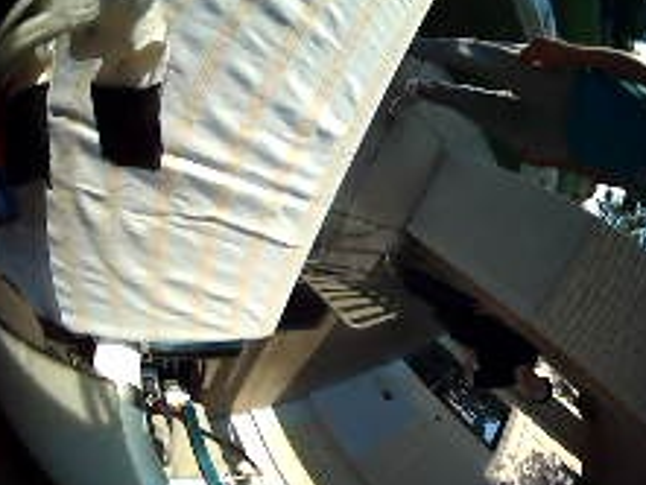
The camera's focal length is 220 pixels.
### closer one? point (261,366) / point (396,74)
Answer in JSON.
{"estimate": "point (396,74)"}

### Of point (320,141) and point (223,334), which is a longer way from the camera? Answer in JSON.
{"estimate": "point (223,334)"}

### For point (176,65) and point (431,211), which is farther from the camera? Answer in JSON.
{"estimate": "point (431,211)"}

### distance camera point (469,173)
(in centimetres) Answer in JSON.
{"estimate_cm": 142.2}

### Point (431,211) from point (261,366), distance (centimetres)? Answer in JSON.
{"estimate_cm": 209.5}

